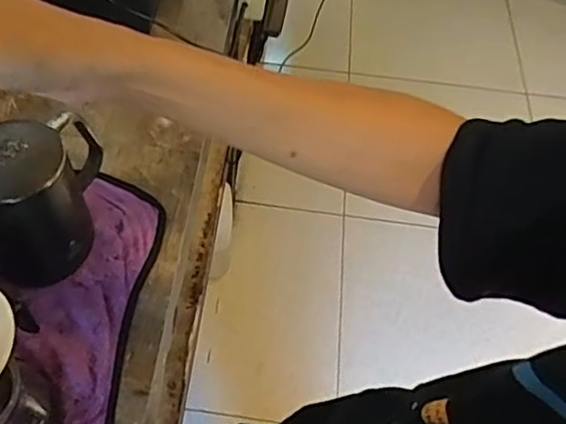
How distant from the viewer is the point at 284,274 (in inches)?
60.97

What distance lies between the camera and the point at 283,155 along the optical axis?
1.192ft

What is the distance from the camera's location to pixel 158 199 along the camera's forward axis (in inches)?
25.08

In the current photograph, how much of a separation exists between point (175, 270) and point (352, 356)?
1055 millimetres

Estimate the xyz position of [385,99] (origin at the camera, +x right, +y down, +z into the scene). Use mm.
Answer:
(61, -67, 371)

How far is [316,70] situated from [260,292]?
0.93 m

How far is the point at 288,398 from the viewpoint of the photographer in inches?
59.46

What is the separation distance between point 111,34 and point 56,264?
1.047ft

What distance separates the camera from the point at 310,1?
1.03 meters

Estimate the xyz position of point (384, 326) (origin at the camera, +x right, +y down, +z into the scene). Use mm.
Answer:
(252, 286, 1565)

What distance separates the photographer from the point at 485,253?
0.35 metres

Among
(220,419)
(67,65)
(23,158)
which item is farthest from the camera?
(220,419)

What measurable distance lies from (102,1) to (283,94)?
0.44 meters

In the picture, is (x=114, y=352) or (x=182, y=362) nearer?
(x=114, y=352)

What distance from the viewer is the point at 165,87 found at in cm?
31.6

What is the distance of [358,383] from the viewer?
155.6 cm

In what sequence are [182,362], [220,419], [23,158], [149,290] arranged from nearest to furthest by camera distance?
[23,158], [149,290], [182,362], [220,419]

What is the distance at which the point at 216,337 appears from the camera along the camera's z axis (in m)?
1.49

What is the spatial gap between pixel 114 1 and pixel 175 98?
43.3 centimetres

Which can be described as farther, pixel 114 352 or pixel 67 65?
pixel 114 352

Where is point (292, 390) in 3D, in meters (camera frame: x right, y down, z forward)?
(0.022, 0.436, 1.522)

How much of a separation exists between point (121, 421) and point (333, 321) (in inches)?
42.90
